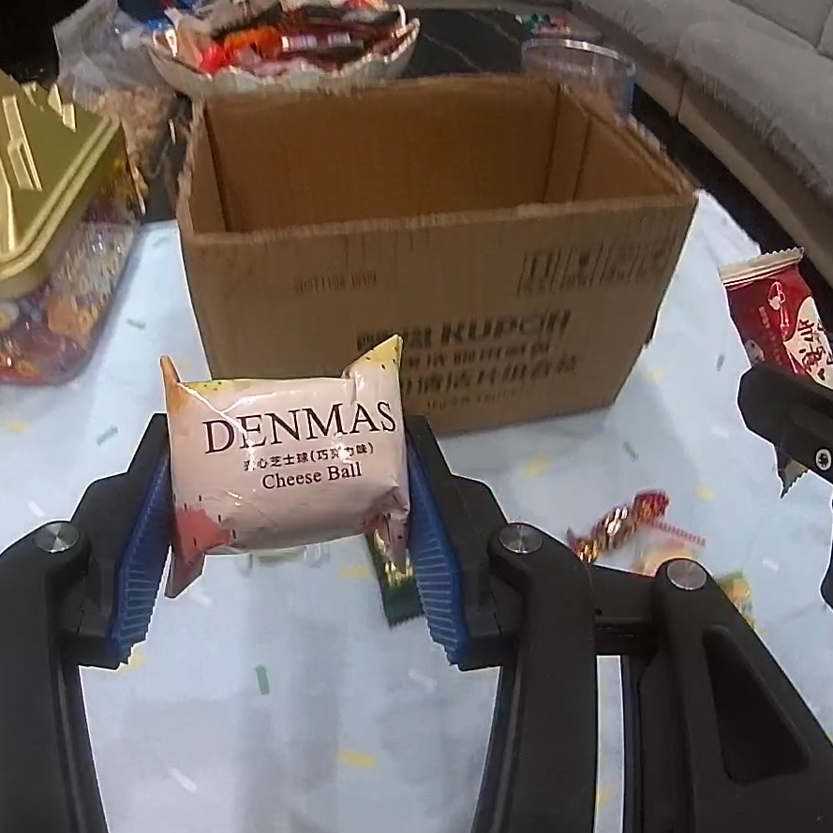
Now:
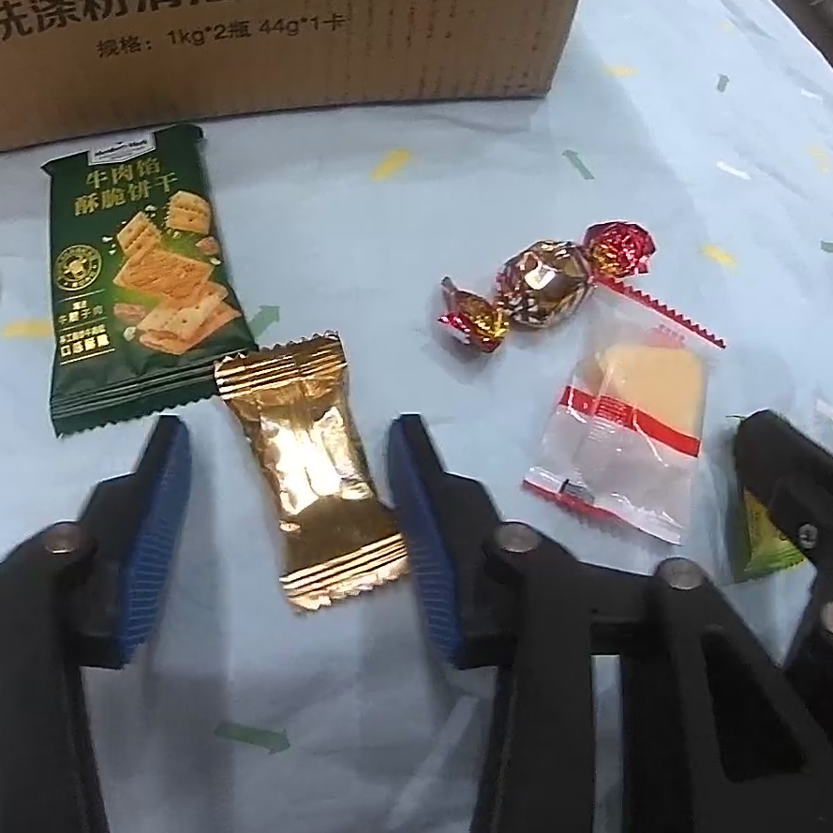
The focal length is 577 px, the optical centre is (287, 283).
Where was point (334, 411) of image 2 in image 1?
hidden
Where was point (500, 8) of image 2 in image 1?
[596, 374]
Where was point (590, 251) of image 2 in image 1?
[637, 509]
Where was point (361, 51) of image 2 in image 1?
[521, 403]
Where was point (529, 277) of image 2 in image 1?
[609, 527]
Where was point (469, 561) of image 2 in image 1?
on the gripper
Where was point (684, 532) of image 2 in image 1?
hidden
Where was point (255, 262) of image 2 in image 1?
hidden
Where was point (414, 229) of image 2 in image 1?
[550, 502]
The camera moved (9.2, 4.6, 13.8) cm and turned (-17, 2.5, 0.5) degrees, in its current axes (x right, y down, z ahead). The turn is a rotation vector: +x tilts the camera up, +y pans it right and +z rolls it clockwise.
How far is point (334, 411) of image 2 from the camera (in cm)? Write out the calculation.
Match in image 1: hidden, so can't triangulate
Depth ~ 12.3 cm
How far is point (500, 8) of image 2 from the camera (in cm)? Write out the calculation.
Match in image 1: (596, 374)
Lens distortion: too large to triangulate
Depth ~ 15.1 cm
